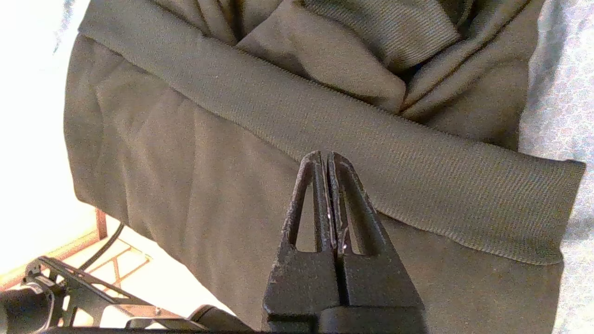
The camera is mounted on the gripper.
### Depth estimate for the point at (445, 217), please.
approx. 16.5 cm

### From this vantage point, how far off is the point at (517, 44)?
approx. 17.3 cm

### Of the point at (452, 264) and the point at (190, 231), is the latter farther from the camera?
yes

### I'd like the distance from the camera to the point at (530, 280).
approx. 15.6 cm

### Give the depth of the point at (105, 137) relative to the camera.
approx. 29.5 cm

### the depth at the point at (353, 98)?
approx. 18.9 cm

